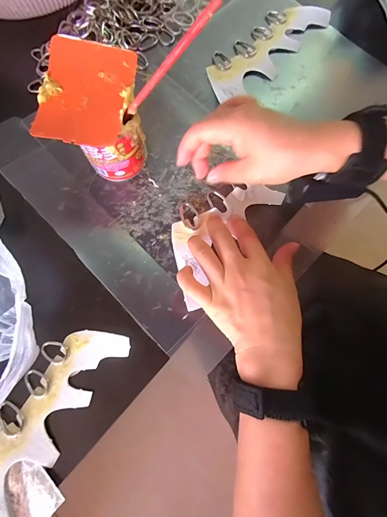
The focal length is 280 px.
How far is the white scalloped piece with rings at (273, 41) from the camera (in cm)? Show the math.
Edges: (216, 99), (330, 11)
Physical span ≈ 18.3 cm
Apparent span = sqrt((330 - 216)^2 + (99 - 11)^2) = 144 px
Depth = focal length * physical span / apparent span = 280 * 18.3 / 144 = 35.6 cm
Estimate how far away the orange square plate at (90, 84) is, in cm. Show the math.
Edges: (97, 42), (74, 144)
Physical span ≈ 9.6 cm
Apparent span = sqrt((97 - 74)^2 + (144 - 42)^2) = 105 px
Depth = focal length * physical span / apparent span = 280 * 9.6 / 105 = 25.6 cm
